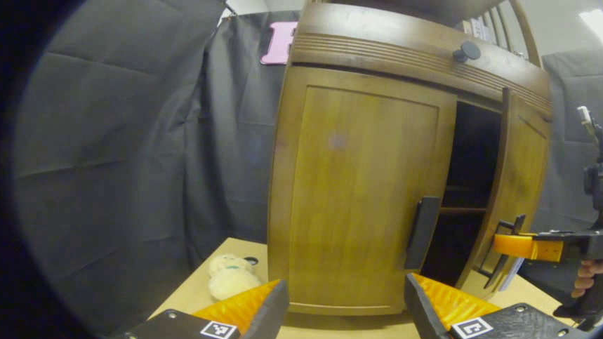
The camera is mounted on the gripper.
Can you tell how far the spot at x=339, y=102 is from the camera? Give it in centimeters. 25.7 centimeters.
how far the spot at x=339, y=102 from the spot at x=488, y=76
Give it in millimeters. 246 millimeters.
